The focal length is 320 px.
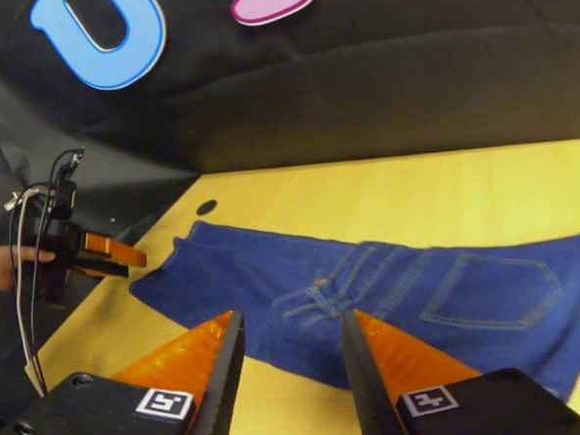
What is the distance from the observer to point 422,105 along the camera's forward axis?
40.1 centimetres

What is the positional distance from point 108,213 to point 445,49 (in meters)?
0.945

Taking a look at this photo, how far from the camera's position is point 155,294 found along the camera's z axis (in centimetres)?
51.1

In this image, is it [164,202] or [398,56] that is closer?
[398,56]

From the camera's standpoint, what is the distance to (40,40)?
1.378 feet

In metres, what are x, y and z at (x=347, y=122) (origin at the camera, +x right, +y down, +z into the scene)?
(0.094, -0.170, 0.479)

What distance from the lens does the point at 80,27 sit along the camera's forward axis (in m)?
0.391

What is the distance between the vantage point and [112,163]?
684 mm

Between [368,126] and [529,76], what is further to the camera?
[368,126]

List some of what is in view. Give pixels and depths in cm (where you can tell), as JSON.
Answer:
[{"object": "jeans", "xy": [400, 303]}, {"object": "wooden table", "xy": [489, 194], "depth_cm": 39.0}]

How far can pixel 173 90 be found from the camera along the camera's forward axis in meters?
0.493

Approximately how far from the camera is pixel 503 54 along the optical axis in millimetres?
277

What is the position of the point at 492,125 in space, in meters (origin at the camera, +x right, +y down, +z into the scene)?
(0.306, -0.144, 0.384)

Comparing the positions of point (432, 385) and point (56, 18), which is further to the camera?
point (56, 18)

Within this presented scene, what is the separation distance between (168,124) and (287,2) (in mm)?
371

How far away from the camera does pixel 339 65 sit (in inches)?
15.07

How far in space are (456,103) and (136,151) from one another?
0.650 meters

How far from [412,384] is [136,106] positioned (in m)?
0.650
